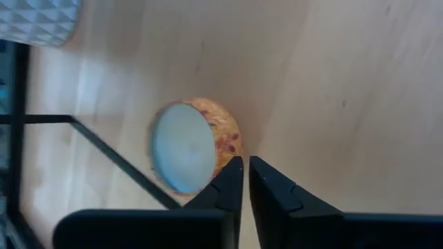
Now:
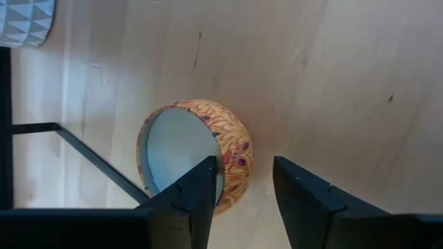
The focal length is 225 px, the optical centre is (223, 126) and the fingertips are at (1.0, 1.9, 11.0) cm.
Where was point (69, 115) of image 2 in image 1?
[83, 109]
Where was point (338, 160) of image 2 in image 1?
[305, 150]
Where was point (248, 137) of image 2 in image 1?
[237, 129]
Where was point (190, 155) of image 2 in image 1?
[190, 143]
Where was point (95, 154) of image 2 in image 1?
[104, 144]
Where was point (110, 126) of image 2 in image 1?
[119, 121]
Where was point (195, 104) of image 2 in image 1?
[197, 101]
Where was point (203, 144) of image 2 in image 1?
[201, 133]
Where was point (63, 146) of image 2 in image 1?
[74, 137]
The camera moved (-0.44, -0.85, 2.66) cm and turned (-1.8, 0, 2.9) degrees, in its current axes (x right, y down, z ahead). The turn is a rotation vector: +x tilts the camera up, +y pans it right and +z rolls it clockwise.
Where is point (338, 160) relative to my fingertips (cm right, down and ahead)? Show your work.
In image 1: (305, 150)
Lens distortion: small
With the camera's turn undone = (305, 150) rotated by (1.8, 0, -2.9) degrees = (306, 139)
Parallax in x = 306 - 338 = -32 px
Pixels from centre = 306 - 223 = 83 px
Depth = (focal length × move right - pixels from centre × move ahead) / parallax = (225 × (-0.44) - 83 × 2.66) / (-32) = (-99 - 220.78) / (-32) = -319.78 / (-32) = 10.0 cm
Right of the camera = (x - centre x) × depth / focal length = (338 - 223) × 10.0 / 225 = 5.1 cm
Down from the camera = (y - centre y) × depth / focal length = (160 - 126) × 10.0 / 225 = 1.5 cm
From the fingertips = (right, down, depth) - fingertips = (5.1, 1.5, 10.0) - (1.0, 1.9, 11.0) = (4.1, -0.4, -1.0) cm
Would the fingertips close on that exact spot? maybe
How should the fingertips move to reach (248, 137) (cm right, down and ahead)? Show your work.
In image 1: (237, 129)
Lens distortion: small
With the camera's turn undone = (237, 129) rotated by (1.8, 0, -2.9) degrees = (237, 121)
Parallax in y = 121 - 137 = -16 px
Pixels from centre = 121 - 126 = -5 px
Depth = (focal length × move down - pixels from centre × move ahead) / parallax = (225 × (-0.85) - (-5) × 2.66) / (-16) = (-191.25 - (-13.3)) / (-16) = -177.95 / (-16) = 11.1 cm
Right of the camera = (x - centre x) × depth / focal length = (248 - 223) × 11.1 / 225 = 1.2 cm
Down from the camera = (y - centre y) × depth / focal length = (137 - 126) × 11.1 / 225 = 0.5 cm
From the fingertips = (right, down, depth) - fingertips = (1.2, 0.5, 11.1) - (1.0, 1.9, 11.0) = (0.2, -1.4, 0.1) cm
Would the fingertips close on that exact spot? maybe
